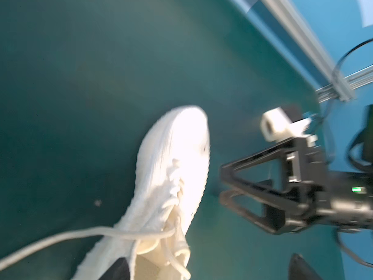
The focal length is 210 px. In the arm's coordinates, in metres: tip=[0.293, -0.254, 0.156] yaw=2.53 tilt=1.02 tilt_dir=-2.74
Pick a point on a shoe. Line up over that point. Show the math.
Shoe: at (170, 165)
Where the gripper would land: (130, 246)
Offset right in the picture: about 0.038 m
Offset up in the picture: about 0.064 m
Picture right, in the arm's axes = (cos(yaw), sin(yaw)) = (cos(2.53), sin(2.53)) = (-0.819, 0.574)
Picture up, in the arm's axes = (-sin(yaw), cos(yaw)) = (-0.574, -0.819)
Move = offset right * picture right + offset up * picture up = 0.038 * (-0.819, 0.574) + 0.064 * (-0.574, -0.819) = (-0.068, -0.031) m
New position = tip + move = (0.293, -0.254) + (-0.068, -0.031) = (0.225, -0.285) m
Length of the move = sqrt((-0.068)^2 + (-0.031)^2) = 0.075 m
Already lined up (within 0.02 m)? 0.075 >= 0.02, so no
